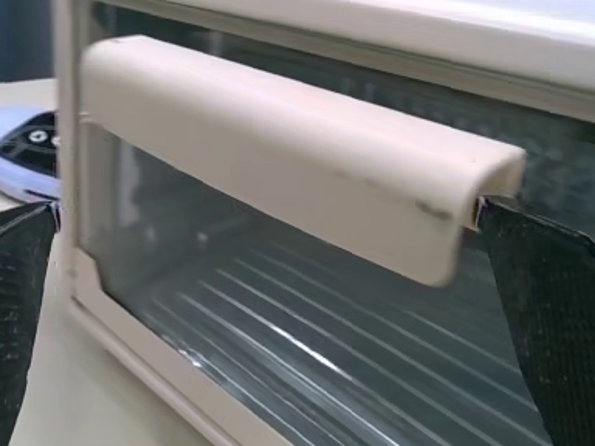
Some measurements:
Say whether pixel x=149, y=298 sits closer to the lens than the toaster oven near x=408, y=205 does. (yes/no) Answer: No.
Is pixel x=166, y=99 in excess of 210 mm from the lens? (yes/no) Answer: No.
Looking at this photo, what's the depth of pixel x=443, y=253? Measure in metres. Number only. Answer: 0.111
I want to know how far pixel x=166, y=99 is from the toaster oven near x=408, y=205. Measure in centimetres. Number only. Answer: 7.7
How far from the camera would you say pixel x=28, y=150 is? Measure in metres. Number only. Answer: 0.460
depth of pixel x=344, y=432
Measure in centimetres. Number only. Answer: 22.5
